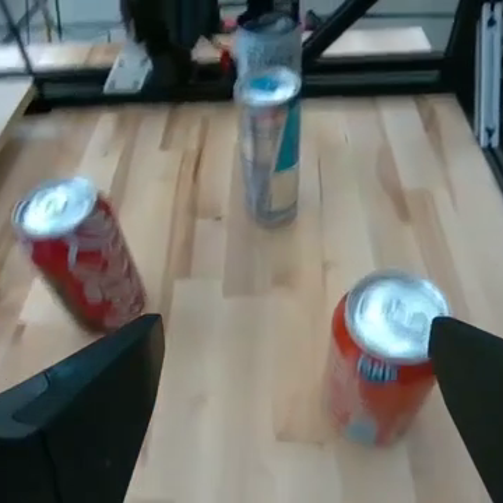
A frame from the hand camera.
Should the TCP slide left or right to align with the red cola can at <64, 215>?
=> left
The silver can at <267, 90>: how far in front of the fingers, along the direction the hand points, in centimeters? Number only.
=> 27.9
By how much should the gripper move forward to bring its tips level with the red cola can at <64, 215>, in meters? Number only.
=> 0.183
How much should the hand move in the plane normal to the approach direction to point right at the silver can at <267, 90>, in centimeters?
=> 0.3 to the left / 5.6 up
